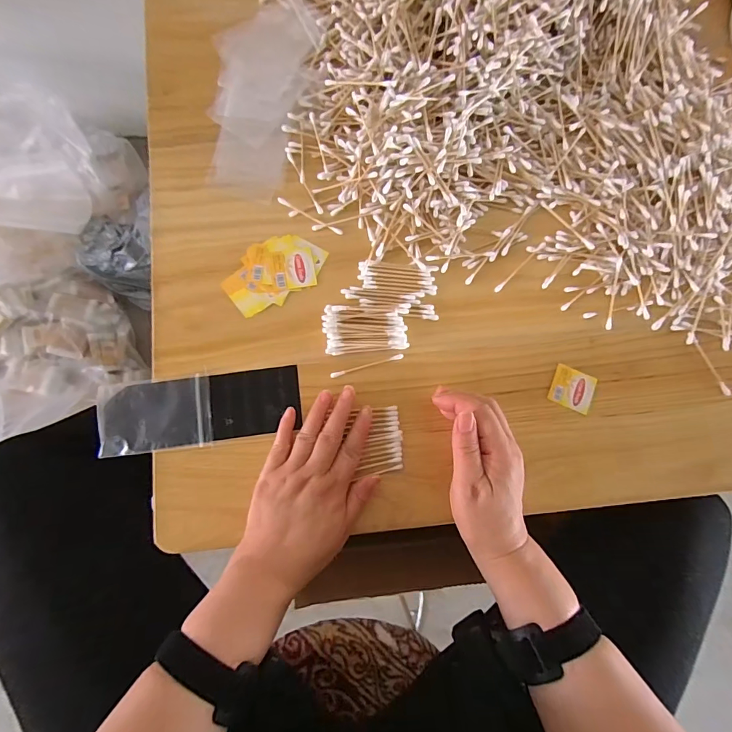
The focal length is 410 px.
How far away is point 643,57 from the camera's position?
0.438 metres

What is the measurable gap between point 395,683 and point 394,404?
299mm

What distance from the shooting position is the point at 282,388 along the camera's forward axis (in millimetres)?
394

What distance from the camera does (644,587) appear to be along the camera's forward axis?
1.387ft

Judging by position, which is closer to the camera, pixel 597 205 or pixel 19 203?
pixel 597 205

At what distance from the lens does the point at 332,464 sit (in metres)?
0.361

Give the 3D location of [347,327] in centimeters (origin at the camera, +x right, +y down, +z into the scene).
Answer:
(-1.8, -3.7, 39.8)

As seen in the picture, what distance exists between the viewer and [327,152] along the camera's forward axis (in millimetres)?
416

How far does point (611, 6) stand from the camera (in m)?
0.412

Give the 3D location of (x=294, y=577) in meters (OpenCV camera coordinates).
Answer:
(-0.056, 0.165, 0.320)

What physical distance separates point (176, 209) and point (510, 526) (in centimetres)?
41.3

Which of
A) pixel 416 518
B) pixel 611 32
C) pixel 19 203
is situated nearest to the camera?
pixel 416 518

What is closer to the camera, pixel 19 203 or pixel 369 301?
pixel 369 301

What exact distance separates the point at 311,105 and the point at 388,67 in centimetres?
8.4

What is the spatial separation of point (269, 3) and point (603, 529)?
0.689 m

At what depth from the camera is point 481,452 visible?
0.327 metres

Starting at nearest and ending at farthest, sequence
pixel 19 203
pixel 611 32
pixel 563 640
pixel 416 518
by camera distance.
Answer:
pixel 563 640
pixel 416 518
pixel 611 32
pixel 19 203

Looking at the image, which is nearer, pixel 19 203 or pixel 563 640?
pixel 563 640

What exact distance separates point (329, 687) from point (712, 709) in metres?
0.968

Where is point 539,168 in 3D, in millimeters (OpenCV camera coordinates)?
(183, -208, 434)

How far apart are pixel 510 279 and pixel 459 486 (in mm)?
224

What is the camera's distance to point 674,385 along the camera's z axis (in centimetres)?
42.2

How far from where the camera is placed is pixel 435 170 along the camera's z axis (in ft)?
1.279
